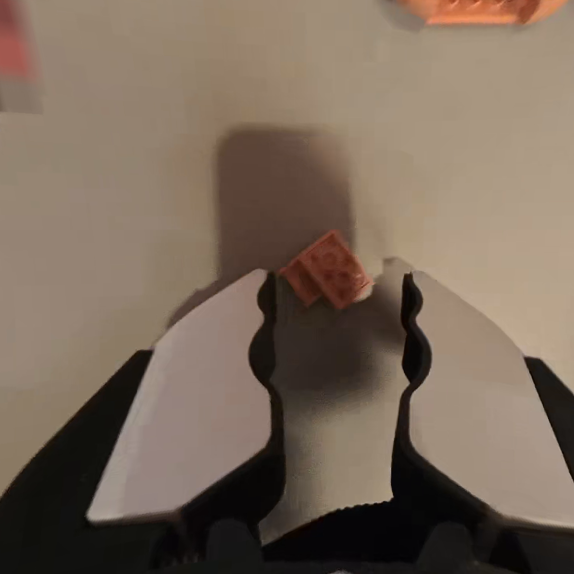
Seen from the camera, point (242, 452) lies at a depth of 7.1 cm.
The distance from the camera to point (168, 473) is 6.9 cm.
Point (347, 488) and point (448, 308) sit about 8.7 cm from each other.
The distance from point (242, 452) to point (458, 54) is 15.3 cm.
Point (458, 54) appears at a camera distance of 14.9 cm.
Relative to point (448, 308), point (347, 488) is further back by 4.9 cm.
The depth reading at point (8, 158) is 16.7 cm.
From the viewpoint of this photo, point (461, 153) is 14.9 cm away.
